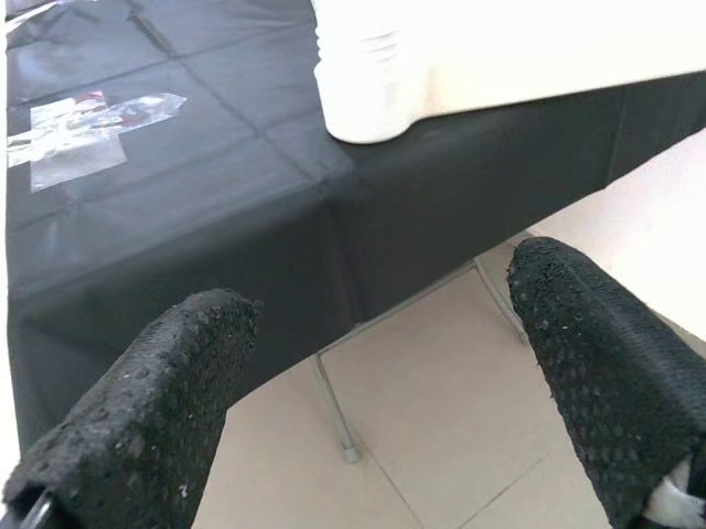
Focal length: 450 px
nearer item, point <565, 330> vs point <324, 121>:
point <565, 330>
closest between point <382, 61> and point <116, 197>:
point <382, 61>
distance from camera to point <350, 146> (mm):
293
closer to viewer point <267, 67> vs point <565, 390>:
point <565, 390>
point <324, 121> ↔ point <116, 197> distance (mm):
146
